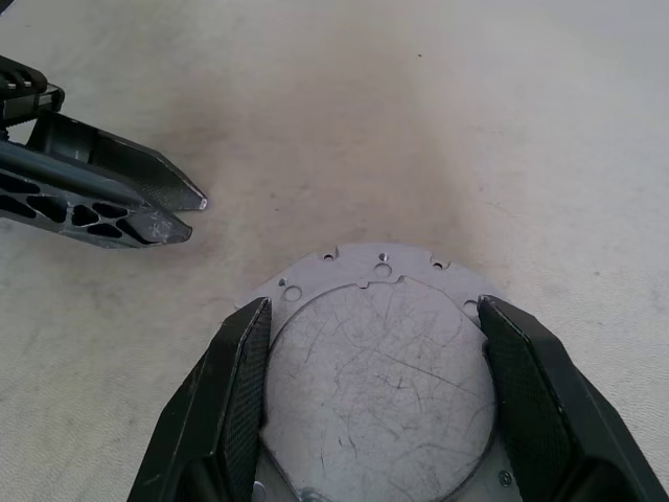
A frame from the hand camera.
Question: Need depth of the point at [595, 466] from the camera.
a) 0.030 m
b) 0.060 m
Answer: b) 0.060 m

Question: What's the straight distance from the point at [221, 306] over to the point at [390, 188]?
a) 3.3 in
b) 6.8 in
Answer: a) 3.3 in

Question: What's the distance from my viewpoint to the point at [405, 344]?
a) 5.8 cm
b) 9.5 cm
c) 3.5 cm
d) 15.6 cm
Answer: b) 9.5 cm

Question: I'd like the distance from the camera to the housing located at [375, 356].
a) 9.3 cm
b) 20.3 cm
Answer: a) 9.3 cm

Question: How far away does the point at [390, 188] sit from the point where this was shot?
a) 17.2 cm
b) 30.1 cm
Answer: a) 17.2 cm

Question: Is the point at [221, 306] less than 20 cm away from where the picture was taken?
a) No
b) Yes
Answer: b) Yes

